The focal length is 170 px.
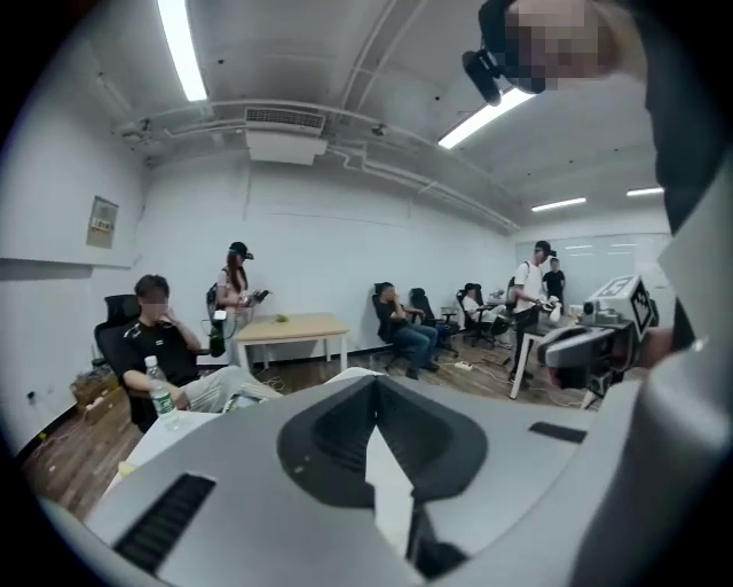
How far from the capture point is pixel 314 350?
2.408 m

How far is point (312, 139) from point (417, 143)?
1.736m

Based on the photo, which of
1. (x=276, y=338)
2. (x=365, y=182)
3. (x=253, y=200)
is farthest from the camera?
(x=365, y=182)

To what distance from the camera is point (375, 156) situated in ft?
7.803

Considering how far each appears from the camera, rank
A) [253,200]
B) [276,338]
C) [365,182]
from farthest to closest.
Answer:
1. [365,182]
2. [253,200]
3. [276,338]

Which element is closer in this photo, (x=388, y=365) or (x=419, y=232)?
(x=388, y=365)

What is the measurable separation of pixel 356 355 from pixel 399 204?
266.7 cm

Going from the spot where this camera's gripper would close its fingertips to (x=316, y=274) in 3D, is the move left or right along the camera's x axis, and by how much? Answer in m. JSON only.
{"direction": "left", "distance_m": 0.760}

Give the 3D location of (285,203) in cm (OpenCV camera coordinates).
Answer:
(-117.5, -124.0, 212.3)

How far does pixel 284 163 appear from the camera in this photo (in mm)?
2044

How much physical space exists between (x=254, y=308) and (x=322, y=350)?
1120 mm

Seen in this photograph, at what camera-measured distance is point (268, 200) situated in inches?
79.72

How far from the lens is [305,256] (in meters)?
2.291

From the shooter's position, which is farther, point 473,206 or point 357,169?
point 473,206

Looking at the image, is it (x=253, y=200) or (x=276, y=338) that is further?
(x=253, y=200)

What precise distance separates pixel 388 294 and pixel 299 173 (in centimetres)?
219.4

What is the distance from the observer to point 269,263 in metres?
2.107

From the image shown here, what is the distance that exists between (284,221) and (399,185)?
2.053m

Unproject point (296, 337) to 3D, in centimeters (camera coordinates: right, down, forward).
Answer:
(-63.2, 38.9, 138.9)

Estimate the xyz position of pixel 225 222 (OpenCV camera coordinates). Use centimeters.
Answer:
(-192.2, -92.0, 180.9)

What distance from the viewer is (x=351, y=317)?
8.574ft

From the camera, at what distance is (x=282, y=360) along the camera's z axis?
7.281 feet

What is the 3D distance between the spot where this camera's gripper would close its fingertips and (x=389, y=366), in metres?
2.432

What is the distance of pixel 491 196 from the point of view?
140.34 inches

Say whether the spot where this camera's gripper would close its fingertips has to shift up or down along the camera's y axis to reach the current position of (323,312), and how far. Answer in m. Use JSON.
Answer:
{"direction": "down", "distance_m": 0.234}

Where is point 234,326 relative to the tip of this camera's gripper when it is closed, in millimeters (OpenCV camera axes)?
(-1381, 290, 1363)

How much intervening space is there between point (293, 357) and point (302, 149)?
9.166 ft
